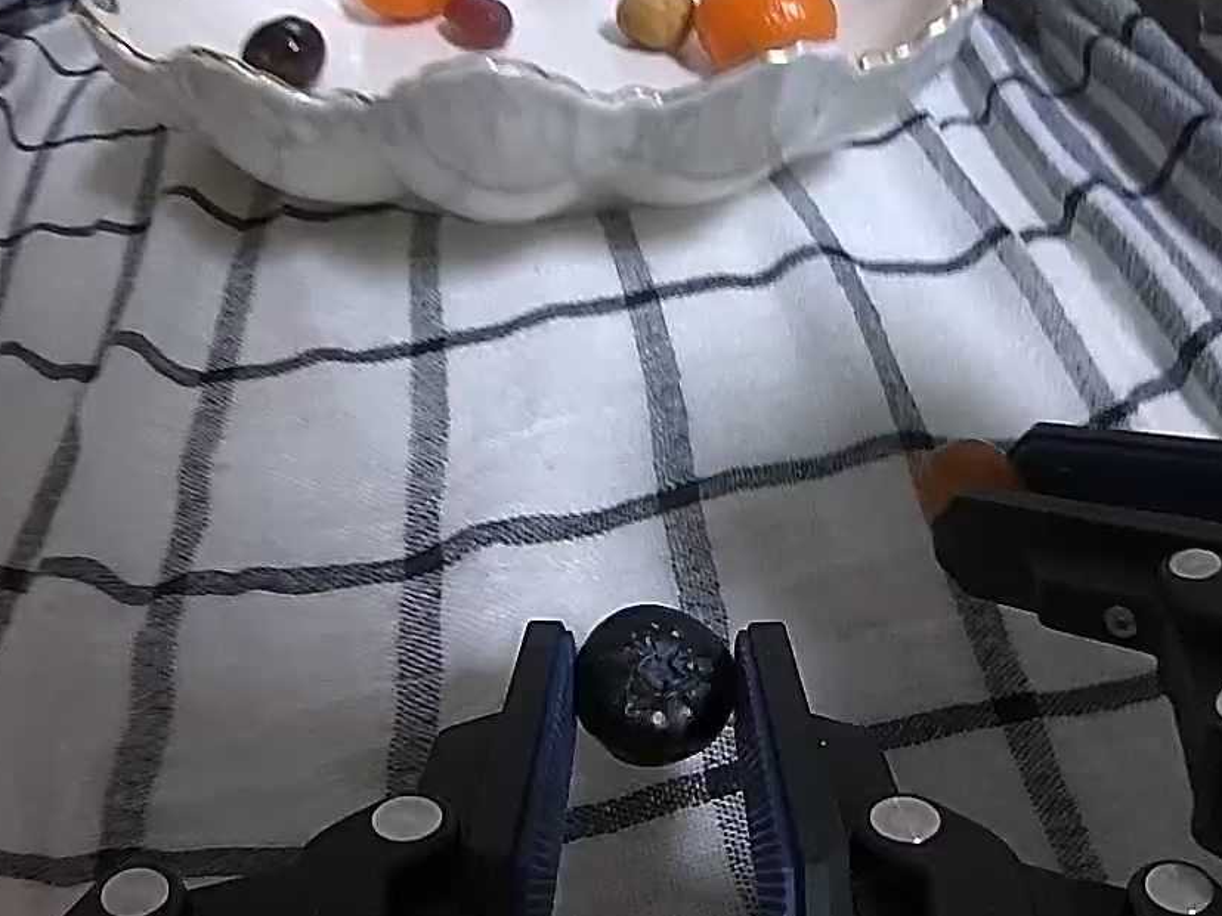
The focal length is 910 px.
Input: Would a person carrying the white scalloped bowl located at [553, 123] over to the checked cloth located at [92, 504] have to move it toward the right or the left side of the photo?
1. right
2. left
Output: 2.
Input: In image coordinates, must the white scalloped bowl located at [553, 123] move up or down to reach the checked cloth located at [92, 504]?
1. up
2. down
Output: 2.
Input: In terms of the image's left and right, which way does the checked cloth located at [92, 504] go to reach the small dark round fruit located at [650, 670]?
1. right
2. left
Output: 1.
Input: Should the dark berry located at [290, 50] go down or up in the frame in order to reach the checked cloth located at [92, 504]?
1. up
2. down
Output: 2.
